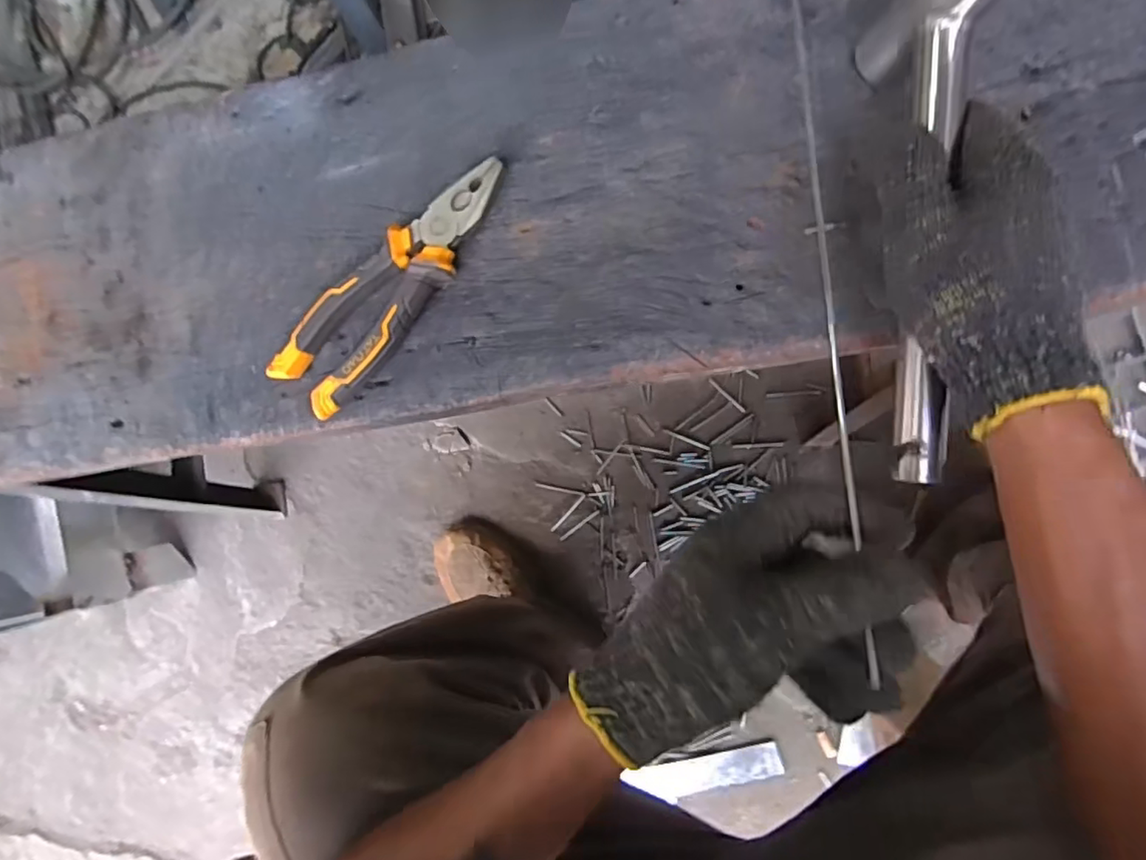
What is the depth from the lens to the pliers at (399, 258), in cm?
37.3
